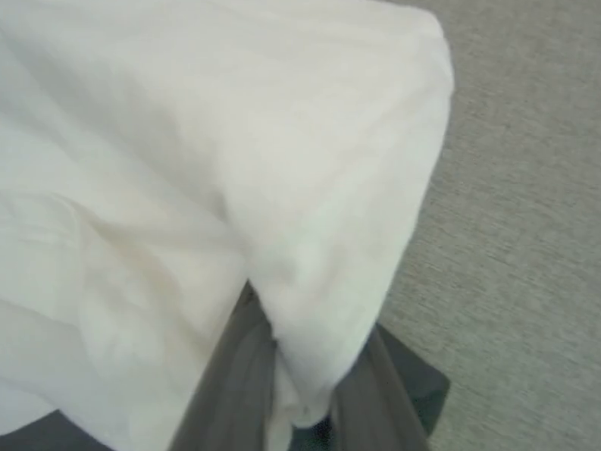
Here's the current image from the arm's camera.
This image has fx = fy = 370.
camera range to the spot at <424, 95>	5.3 in
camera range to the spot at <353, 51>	5.4 in
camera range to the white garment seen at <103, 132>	5.5 in
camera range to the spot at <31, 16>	5.5 in
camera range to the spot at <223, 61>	5.3 in
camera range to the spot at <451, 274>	5.4 in
